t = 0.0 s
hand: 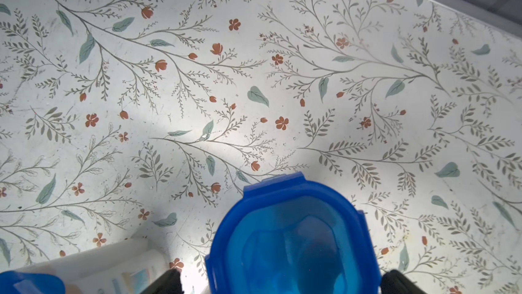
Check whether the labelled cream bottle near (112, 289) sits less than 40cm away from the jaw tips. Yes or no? Yes.
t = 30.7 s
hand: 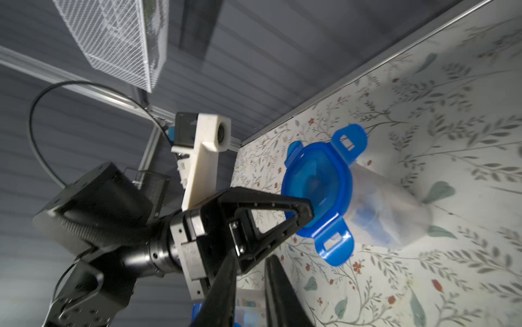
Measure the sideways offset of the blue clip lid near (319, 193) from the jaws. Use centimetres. Right 5.8cm.
